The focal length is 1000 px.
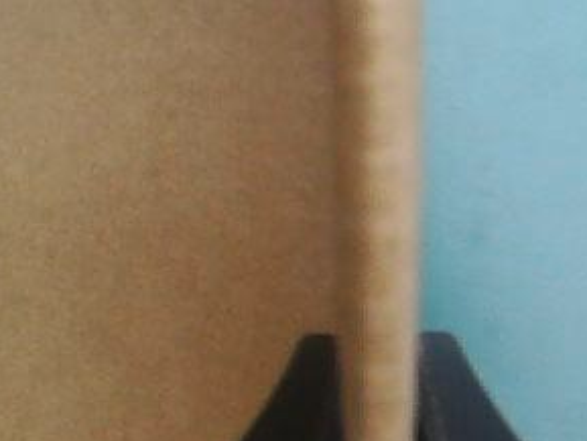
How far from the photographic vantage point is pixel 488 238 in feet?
0.994

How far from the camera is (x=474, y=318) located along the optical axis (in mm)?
303

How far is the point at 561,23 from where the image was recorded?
30.3 centimetres

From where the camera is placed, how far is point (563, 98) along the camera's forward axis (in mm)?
302

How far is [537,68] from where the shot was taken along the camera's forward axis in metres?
0.303

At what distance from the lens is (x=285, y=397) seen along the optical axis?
0.338ft

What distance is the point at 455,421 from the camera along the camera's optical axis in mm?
97

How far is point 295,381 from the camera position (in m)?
0.106

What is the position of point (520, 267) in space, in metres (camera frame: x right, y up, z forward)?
(0.069, -0.014, 0.302)

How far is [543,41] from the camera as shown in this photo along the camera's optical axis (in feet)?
0.995
